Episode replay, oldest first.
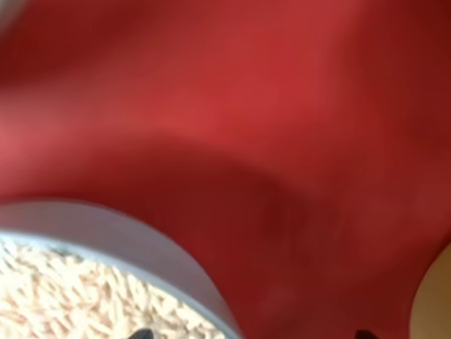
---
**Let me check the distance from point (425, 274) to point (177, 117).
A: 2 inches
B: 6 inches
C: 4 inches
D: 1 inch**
C

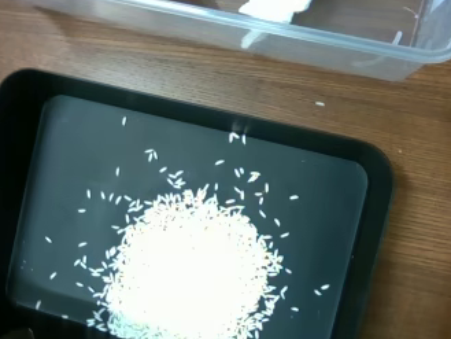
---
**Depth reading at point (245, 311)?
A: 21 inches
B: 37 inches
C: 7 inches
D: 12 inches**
D

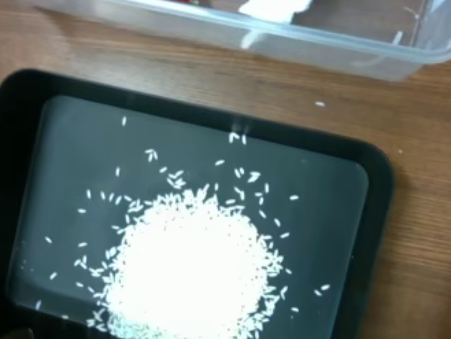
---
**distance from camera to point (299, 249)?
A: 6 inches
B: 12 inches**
B

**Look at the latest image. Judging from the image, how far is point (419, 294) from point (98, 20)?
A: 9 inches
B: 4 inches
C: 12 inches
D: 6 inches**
C

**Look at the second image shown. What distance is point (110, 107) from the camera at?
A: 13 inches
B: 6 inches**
A

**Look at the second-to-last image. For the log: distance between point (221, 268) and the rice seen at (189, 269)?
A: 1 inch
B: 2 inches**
A

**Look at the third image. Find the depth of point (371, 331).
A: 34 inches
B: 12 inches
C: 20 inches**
B

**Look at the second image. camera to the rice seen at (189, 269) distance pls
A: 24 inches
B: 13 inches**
B

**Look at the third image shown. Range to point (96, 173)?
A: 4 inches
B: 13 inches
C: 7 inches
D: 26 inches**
B

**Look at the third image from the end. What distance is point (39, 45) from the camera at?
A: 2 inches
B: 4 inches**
B

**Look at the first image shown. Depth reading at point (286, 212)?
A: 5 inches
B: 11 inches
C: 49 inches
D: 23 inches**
A

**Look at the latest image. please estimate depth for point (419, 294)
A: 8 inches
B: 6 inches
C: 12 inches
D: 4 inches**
C

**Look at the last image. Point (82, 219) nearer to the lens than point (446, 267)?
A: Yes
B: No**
B

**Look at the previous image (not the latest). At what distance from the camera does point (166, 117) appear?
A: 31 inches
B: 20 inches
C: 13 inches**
C

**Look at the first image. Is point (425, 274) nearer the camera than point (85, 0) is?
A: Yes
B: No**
B

